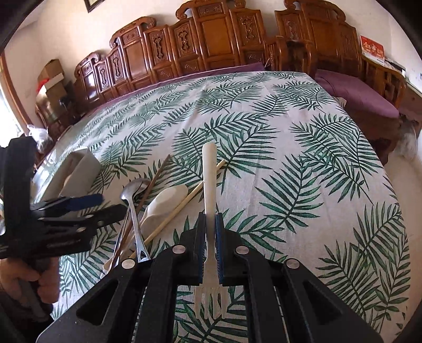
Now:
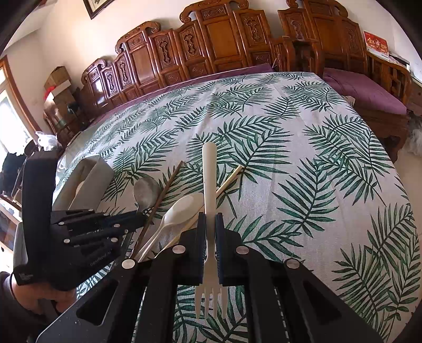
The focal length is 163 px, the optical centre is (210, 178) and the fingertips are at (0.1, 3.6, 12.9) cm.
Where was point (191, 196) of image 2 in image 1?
[174, 189]
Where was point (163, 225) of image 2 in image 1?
[145, 216]
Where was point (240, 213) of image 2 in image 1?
[222, 207]
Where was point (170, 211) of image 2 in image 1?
[153, 202]
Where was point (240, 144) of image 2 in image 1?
[226, 139]
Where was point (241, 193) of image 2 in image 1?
[224, 187]
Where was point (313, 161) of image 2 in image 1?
[298, 158]
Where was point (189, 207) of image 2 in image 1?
[171, 198]
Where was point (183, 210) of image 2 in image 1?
[165, 202]
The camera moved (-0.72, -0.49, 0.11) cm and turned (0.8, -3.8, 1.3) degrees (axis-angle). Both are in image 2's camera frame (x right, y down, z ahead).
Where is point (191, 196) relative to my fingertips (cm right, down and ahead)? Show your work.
In image 1: (174, 189)
Lens distortion: small
With the camera's turn undone = (174, 189) rotated by (-0.8, 3.8, -1.3) degrees = (185, 192)
Shift in x = 185 - 191 = -6 px, too small to triangulate
Depth ~ 19.5 cm
Right of the camera ~ -2.2 cm
Down from the camera ~ 2.3 cm
From the fingertips = (right, down, depth) - fingertips = (-2.2, 2.3, 19.5) - (0.1, 3.6, 12.9) = (-2.3, -1.3, 6.6) cm
Is that point where the fingertips would close? no
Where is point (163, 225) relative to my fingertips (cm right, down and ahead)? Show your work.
In image 1: (145, 216)
Lens distortion: small
With the camera's turn undone = (145, 216) rotated by (-0.8, 3.8, -1.3) degrees = (158, 219)
Shift in y = 219 - 225 = -6 px, too small to triangulate
Depth ~ 17.8 cm
Right of the camera ~ -5.4 cm
Down from the camera ~ 5.5 cm
From the fingertips = (right, down, depth) - fingertips = (-5.4, 5.5, 17.8) - (0.1, 3.6, 12.9) = (-5.5, 1.9, 4.9) cm
Is that point where the fingertips would close? no
